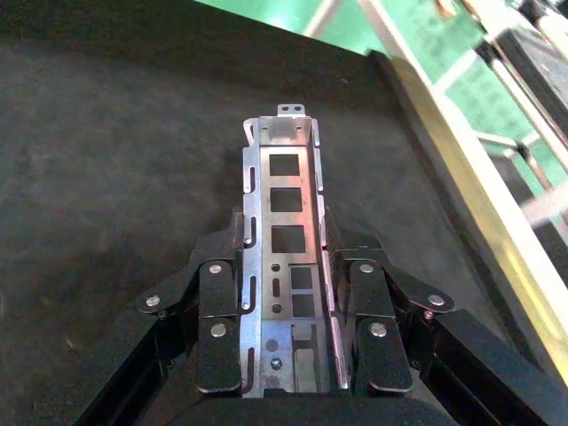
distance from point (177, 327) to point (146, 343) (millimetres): 14
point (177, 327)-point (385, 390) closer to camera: point (385, 390)
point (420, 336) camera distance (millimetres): 109
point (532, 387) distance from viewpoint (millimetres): 82
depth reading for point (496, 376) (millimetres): 84
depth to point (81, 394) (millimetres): 75
